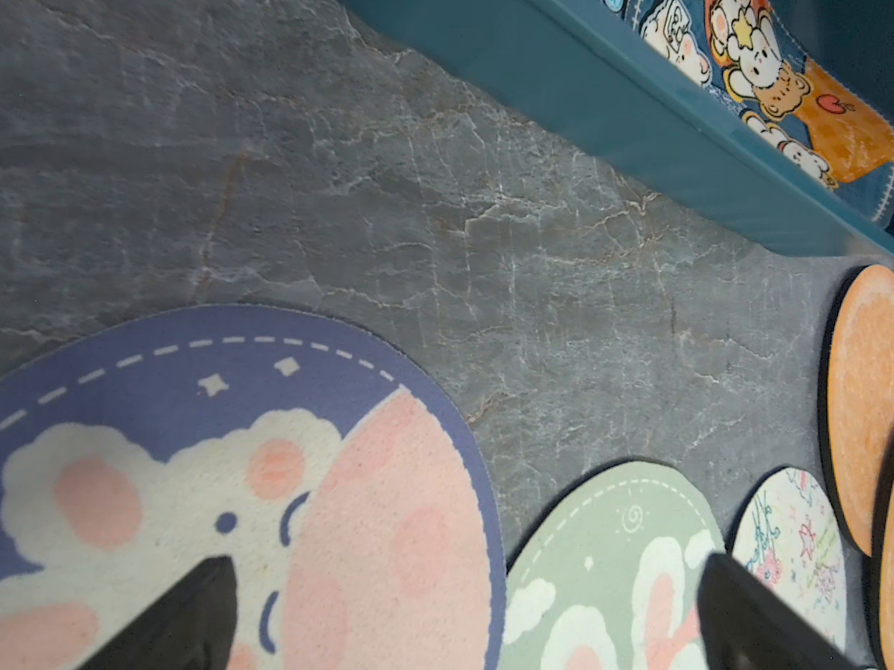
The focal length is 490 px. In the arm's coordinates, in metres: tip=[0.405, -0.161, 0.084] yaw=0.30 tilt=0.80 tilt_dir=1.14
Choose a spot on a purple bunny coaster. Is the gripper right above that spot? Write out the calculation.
Purple bunny coaster: pixel (132, 482)
Where the gripper would land: (337, 507)
Gap right in the picture ≈ -0.052 m
Gap up in the picture ≈ 0.013 m
Picture right, in the arm's axes = (cos(yaw), sin(yaw)) = (cos(0.30), sin(0.30)) = (0.955, 0.296)
Picture up, in the arm's axes = (-sin(yaw), cos(yaw)) = (-0.296, 0.955)
Move = gap right × picture right + gap up × picture up = -0.052 × (0.955, 0.296) + 0.013 × (-0.296, 0.955) = (-0.054, -0.003) m
New position = tip + move = (0.405, -0.161) + (-0.054, -0.003) = (0.351, -0.164) m
Length of the move = √((-0.054)² + (-0.003)²) = 0.054 m
Lined up (within 0.02 m)? 0.054 ≥ 0.02, so no
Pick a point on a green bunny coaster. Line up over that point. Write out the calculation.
Green bunny coaster: pixel (604, 597)
Where the gripper would land: (337, 507)
Gap right in the picture ≈ 0.124 m
Gap up in the picture ≈ -0.055 m
Picture right, in the arm's axes = (cos(yaw), sin(yaw)) = (cos(0.30), sin(0.30)) = (0.955, 0.296)
Picture up, in the arm's axes = (-sin(yaw), cos(yaw)) = (-0.296, 0.955)
Move = gap right × picture right + gap up × picture up = 0.124 × (0.955, 0.296) + (-0.055) × (-0.296, 0.955) = (0.135, -0.016) m
New position = tip + move = (0.405, -0.161) + (0.135, -0.016) = (0.540, -0.177) m
Length of the move = √(0.135² + (-0.016)²) = 0.136 m
Lined up to begin with (within 0.02 m)? 0.136 ≥ 0.02, so no
